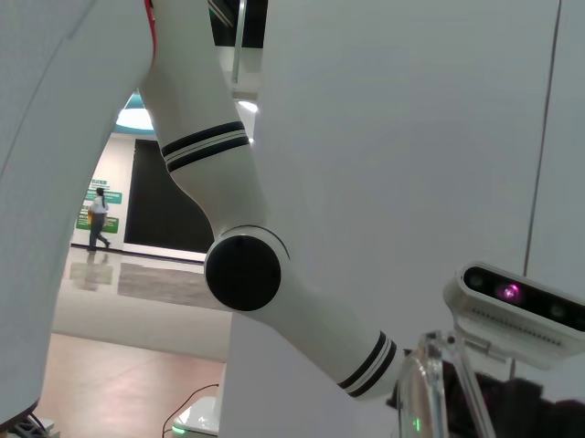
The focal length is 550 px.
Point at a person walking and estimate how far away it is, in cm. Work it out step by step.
Pixel: (98, 209)
Edges: (99, 239), (100, 188)
Apparent size = sqrt((100 - 99)^2 + (239 - 188)^2) = 51 px
True size ≈ 45.0 cm
Depth = focal length * true size / apparent size = 550 * 45.0 / 51 = 485.3 cm
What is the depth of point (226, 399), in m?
0.786
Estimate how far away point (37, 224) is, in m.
0.270
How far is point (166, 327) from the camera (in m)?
3.390
